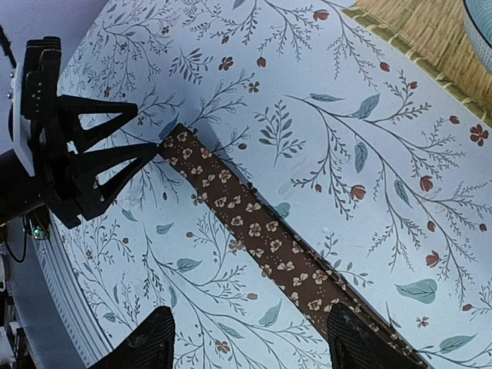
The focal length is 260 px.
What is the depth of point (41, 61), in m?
0.104
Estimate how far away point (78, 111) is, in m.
0.193
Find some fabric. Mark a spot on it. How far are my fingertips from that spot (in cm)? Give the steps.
Where the fingertips would meet: pixel (250, 316), depth ≈ 9.3 cm
Fabric: pixel (308, 280), depth ≈ 18.4 cm
Forward = object depth - fingertip depth = 18.4 - 9.3 = 9.1 cm
Right of the fingertips ≈ 4.5 cm
Down from the fingertips ≈ 2.2 cm
Straight-line distance = √(forward² + right² + down²) = √(9.1² + 4.5² + 2.2²) = 10.4 cm
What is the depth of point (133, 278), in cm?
27.6
